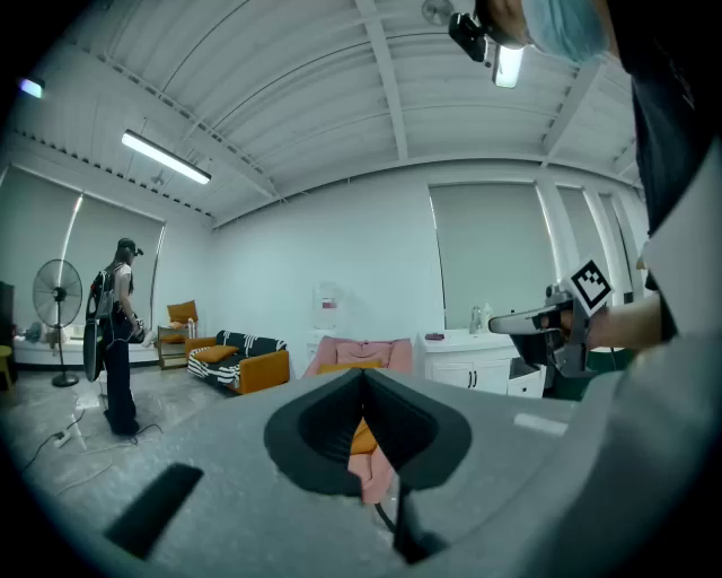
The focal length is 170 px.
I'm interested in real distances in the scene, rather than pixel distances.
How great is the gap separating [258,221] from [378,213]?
6.885 feet

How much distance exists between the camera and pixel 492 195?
65.00 inches

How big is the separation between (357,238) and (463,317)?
4.774 ft

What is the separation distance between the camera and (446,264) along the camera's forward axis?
170.0 centimetres

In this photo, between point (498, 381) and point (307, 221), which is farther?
point (307, 221)

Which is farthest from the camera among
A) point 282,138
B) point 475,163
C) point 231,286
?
point 231,286

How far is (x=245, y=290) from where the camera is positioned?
2.437 m

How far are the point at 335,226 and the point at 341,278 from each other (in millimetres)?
689

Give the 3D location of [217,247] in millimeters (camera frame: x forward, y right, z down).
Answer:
(2956, -3065, -796)

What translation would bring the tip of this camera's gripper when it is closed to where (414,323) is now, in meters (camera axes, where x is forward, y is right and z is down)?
(1.519, 0.525, 0.329)

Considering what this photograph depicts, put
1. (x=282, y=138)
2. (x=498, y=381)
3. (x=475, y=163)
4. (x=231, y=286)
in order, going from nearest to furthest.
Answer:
(x=498, y=381) < (x=282, y=138) < (x=475, y=163) < (x=231, y=286)

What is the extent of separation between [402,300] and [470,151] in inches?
76.43

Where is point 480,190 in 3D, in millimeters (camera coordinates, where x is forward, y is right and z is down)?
(1703, 1479, -1181)

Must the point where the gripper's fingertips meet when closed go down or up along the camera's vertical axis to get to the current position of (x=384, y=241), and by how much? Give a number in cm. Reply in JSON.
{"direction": "up", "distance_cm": 54.7}

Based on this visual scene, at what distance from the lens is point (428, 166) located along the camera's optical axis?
6.012ft

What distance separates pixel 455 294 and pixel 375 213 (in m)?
1.281

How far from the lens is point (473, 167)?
165.4 centimetres

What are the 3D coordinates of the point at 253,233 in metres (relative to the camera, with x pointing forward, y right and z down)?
(2.594, -1.861, -0.900)

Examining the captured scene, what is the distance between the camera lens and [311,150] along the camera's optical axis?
1.713m

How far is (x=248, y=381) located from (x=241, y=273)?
183.0 centimetres

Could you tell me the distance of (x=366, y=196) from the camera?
2.019m

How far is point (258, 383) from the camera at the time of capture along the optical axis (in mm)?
1509

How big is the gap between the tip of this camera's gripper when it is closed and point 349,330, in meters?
1.766

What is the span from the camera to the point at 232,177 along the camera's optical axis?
6.287 ft

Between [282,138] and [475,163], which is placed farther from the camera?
[475,163]

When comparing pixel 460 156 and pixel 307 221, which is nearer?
pixel 460 156

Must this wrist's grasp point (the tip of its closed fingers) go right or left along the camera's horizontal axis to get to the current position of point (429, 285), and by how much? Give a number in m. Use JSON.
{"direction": "right", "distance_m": 0.678}
